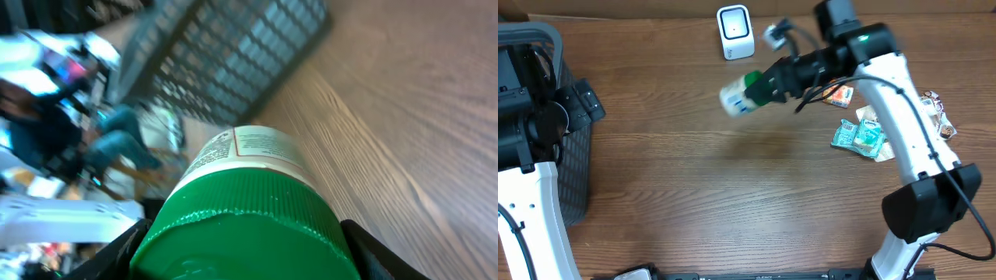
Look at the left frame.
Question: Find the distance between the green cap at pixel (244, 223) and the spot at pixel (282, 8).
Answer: roughly 46.4 centimetres

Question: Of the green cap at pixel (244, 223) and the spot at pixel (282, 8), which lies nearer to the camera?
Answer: the green cap at pixel (244, 223)

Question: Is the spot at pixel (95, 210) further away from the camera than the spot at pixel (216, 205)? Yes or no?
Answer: yes

